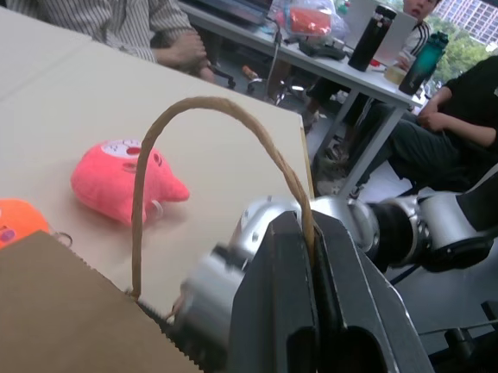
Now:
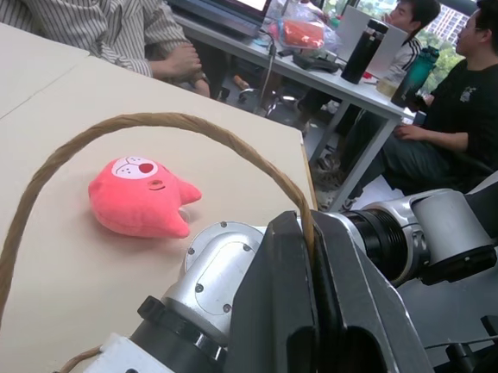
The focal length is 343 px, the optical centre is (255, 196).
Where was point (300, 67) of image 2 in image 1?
[306, 55]
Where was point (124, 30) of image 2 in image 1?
[129, 18]
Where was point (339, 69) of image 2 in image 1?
[346, 56]
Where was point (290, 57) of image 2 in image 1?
[296, 44]
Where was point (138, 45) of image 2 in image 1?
[143, 32]
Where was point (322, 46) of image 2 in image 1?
[329, 33]
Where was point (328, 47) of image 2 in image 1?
[335, 35]
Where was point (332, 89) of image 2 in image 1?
[339, 77]
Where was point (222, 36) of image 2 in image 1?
[227, 23]
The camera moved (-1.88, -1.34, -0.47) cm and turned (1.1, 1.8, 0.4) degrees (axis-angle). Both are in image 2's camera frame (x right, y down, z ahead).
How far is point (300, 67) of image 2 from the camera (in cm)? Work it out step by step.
In image 1: (306, 55)
Lens distortion: small
With the camera's turn undone = (306, 55) rotated by (-1.1, -1.8, -0.4) degrees = (294, 63)
Shift in x = 294 - 300 = -6 px, too small to triangulate
Depth ≈ 102.1 cm
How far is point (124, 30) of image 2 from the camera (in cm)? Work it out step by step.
In image 1: (129, 18)
Lens distortion: small
With the camera's turn undone = (129, 18) rotated by (-1.1, -1.8, -0.4) degrees = (117, 25)
Shift in x = 117 - 124 = -7 px, too small to triangulate
Depth ≈ 106.7 cm
